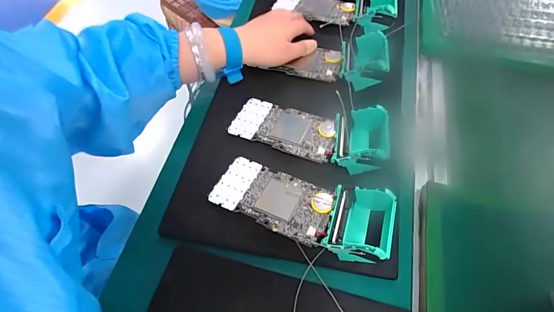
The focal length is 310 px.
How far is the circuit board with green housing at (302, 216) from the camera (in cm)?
31.7
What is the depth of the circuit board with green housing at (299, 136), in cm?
36.4
